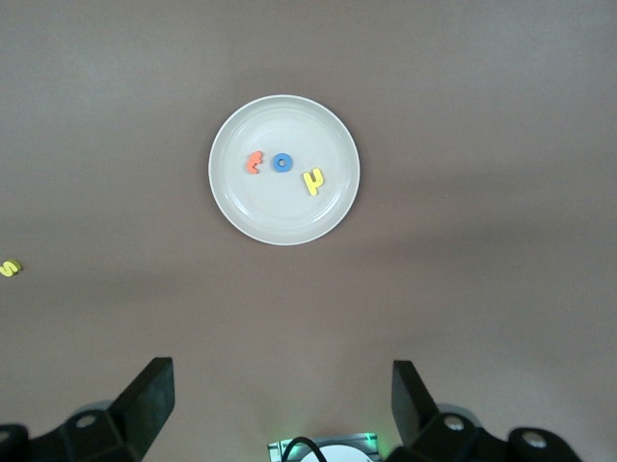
(1) How much is the distance from the surface at (111, 60) to the surface at (461, 342)? Reply in plain English.
Solution: A string stretched from the surface at (111, 60) to the surface at (461, 342) would measure 64.7 cm.
(2) How much is the distance from the surface at (47, 418) to the surface at (21, 314)? Reply in plain English.
Solution: A string stretched from the surface at (47, 418) to the surface at (21, 314) would measure 20.1 cm.
(3) How much is the distance from the surface at (153, 16) to the surface at (109, 348)? Reply in plain English.
Solution: A string stretched from the surface at (153, 16) to the surface at (109, 348) would measure 48.9 cm.
